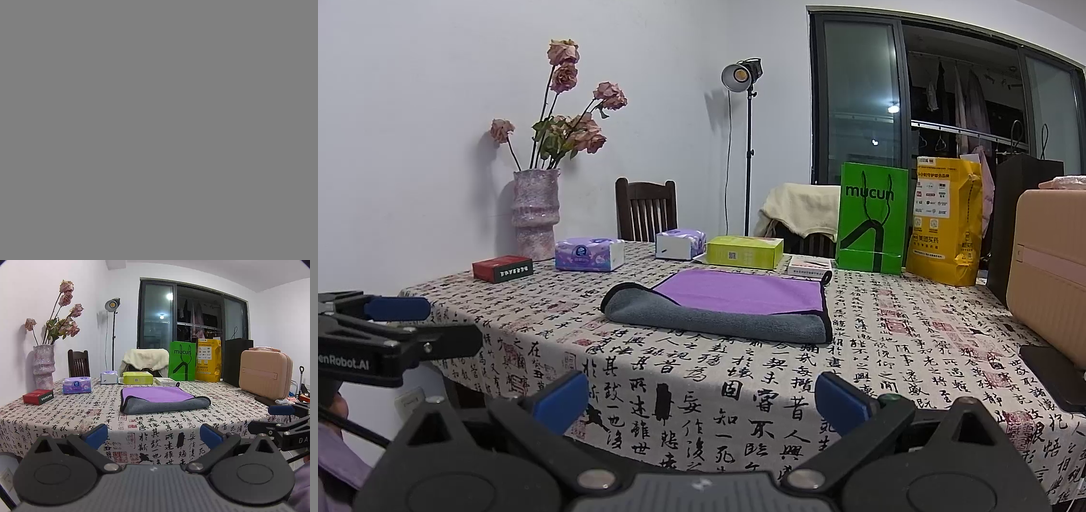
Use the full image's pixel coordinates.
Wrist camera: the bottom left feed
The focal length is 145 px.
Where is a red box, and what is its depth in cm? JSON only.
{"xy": [38, 397], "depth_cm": 39.9}
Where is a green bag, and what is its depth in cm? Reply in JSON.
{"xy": [181, 361], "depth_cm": 94.3}
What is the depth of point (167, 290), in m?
2.155
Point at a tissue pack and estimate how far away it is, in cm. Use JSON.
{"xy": [77, 385], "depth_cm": 56.6}
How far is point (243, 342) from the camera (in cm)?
74.5
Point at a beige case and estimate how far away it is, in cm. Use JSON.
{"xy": [266, 374], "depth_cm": 53.8}
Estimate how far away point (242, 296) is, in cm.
222.8
